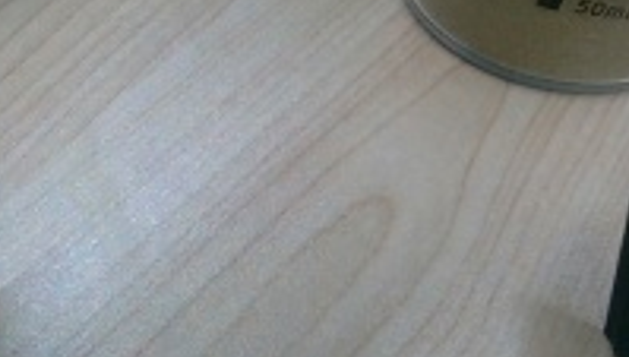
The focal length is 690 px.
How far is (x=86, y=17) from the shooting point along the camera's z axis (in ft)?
0.570

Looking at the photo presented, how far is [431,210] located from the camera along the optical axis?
0.496 ft

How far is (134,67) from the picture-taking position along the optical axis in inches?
6.50

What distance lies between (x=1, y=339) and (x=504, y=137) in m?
0.117

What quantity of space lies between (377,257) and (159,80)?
0.221 ft

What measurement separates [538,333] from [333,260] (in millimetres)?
41

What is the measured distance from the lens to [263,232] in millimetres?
143

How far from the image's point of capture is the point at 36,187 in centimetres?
14.2

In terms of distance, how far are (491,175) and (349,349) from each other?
0.054m

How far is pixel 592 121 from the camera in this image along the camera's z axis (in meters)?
0.172

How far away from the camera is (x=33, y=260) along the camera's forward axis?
13.2 cm

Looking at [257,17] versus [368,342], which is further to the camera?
[257,17]

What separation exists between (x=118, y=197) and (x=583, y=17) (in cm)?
10.7

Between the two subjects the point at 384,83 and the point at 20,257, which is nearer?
the point at 20,257

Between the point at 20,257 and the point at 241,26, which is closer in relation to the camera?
the point at 20,257

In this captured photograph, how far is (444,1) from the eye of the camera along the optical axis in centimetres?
17.3

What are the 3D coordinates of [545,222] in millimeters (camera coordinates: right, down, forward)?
(48, 9, 153)

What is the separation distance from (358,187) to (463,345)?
0.127 feet

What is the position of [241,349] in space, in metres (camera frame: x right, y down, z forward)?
(-0.014, 0.032, 0.127)

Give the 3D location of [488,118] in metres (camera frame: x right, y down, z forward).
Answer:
(0.040, -0.014, 0.168)

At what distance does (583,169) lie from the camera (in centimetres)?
16.3
